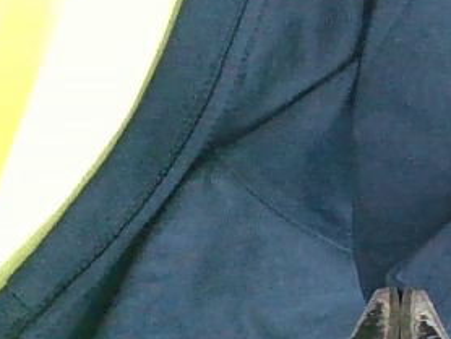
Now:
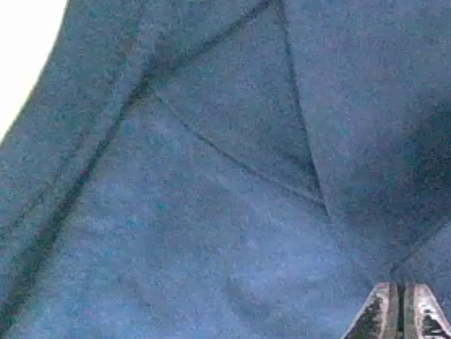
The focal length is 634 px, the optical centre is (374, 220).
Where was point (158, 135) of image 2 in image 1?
[216, 193]
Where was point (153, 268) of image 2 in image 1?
[198, 306]
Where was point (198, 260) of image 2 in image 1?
[236, 298]
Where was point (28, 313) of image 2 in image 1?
out of view
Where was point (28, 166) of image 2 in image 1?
[100, 219]
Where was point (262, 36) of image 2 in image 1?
[308, 114]
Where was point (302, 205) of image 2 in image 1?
[326, 250]
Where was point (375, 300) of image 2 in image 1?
on the gripper
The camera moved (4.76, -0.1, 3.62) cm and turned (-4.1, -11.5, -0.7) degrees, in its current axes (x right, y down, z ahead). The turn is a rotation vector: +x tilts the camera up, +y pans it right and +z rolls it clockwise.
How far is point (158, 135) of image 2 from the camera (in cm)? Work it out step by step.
Same point in image 1: (216, 193)
Lens distortion: small
Without the rotation = (216, 193) rotated by (4.1, 11.5, 0.7) degrees = (347, 148)
Shift in x = 347 - 158 = 189 px
Pixels from centre = 347 - 374 = -27 px
Depth = (focal length * move right - pixels from centre * move ahead) / shift = (634 * 4.76 - (-27) * 3.62) / 189 = (3017.84 - (-97.74)) / 189 = 3115.58 / 189 = 16.5 cm
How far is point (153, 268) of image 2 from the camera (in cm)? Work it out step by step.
Same point in image 1: (198, 306)
Lens distortion: small
Without the rotation = (198, 306) rotated by (4.1, 11.5, 0.7) degrees = (330, 257)
Shift in x = 330 - 153 = 177 px
Pixels from centre = 330 - 374 = -44 px
Depth = (focal length * move right - pixels from centre * move ahead) / shift = (634 * 4.76 - (-44) * 3.62) / 177 = (3017.84 - (-159.28)) / 177 = 3177.12 / 177 = 17.9 cm
